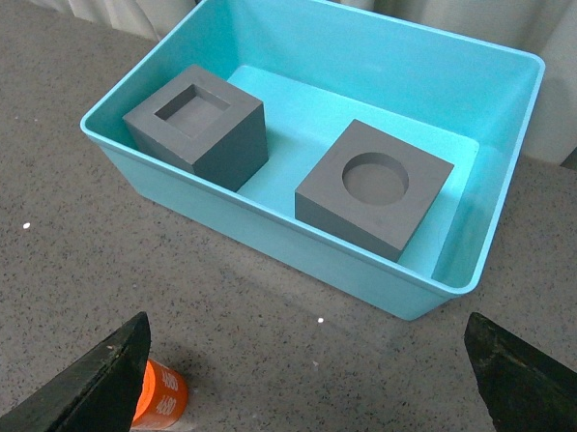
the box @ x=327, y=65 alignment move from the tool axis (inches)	2.2 to the right, 0.8 up
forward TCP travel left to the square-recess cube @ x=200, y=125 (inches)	10.9
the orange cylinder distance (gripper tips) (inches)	7.5
